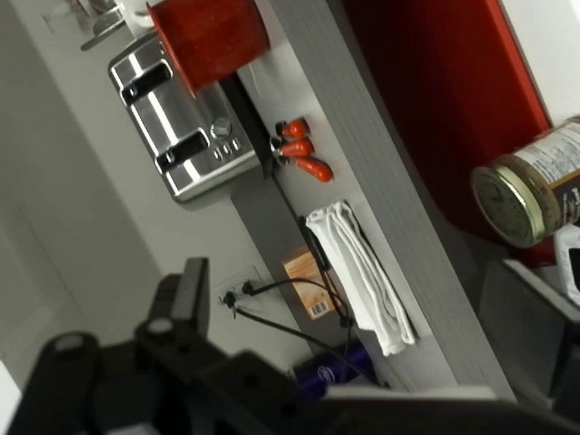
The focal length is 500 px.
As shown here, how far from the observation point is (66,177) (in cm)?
98.7

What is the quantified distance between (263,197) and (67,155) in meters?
0.416

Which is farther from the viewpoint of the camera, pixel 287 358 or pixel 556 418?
pixel 287 358

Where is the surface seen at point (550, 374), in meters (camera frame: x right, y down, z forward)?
(0.066, 0.040, 0.136)

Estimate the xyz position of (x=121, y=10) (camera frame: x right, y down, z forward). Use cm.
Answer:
(-27.0, -33.1, 78.7)

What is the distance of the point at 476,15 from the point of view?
0.454 m

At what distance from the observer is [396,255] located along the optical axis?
1.330 feet

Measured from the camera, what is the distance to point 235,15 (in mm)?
417

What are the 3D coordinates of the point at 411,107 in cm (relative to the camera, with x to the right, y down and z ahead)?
(13.3, -12.1, 57.1)

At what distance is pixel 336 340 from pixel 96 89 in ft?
2.460

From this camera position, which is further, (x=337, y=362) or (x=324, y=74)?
(x=337, y=362)

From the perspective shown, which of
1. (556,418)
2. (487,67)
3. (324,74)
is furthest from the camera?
(487,67)

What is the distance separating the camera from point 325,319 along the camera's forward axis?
45.40 inches

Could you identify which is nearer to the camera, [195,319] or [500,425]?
[500,425]

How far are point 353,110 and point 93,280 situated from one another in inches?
31.54

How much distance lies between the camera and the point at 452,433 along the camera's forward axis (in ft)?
0.297

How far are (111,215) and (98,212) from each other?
0.027 m

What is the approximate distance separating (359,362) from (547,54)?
33.68 inches

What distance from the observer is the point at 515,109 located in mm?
483

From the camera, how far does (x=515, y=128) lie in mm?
495

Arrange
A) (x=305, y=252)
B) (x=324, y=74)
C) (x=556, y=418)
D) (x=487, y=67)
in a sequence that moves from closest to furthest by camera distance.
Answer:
(x=556, y=418), (x=324, y=74), (x=487, y=67), (x=305, y=252)

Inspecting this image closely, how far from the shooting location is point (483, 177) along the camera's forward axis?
0.440m

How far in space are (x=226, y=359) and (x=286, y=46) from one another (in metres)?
0.336
